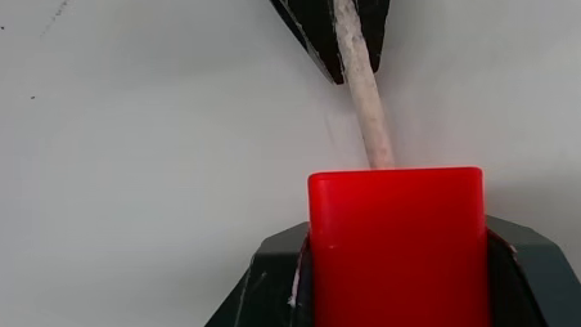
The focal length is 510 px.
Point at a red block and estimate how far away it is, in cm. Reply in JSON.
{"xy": [397, 255], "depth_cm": 8.0}
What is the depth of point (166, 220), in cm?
10.2
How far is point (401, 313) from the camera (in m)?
0.08
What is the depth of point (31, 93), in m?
0.11
